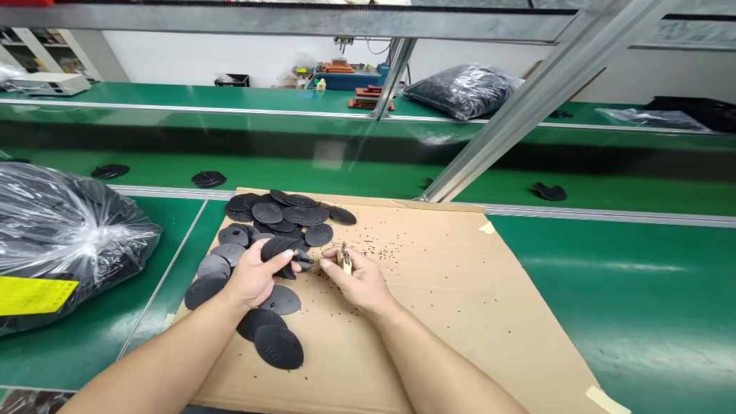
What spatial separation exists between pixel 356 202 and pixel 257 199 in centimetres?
22.5

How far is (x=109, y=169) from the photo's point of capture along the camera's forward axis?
395 millimetres

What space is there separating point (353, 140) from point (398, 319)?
148.5 centimetres

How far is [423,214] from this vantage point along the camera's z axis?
55.1 centimetres

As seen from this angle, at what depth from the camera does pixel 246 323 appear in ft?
0.904

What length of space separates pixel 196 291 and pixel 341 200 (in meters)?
0.365

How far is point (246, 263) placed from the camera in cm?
26.2

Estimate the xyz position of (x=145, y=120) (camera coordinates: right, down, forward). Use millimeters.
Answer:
(-821, -443, 623)

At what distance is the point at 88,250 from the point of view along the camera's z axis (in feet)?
0.623

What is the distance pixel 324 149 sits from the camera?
5.050 ft

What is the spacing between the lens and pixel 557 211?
1.820 ft

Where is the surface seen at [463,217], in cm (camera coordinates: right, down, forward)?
(19.2, 2.9, 57.5)

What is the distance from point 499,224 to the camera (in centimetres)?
57.9

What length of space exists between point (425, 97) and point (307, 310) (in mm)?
1217

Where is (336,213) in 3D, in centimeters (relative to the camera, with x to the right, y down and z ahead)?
(-6.5, 1.9, 46.9)

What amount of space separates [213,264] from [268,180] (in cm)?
77.2

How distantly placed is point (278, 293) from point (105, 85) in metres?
3.045

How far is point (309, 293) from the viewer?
34.3cm
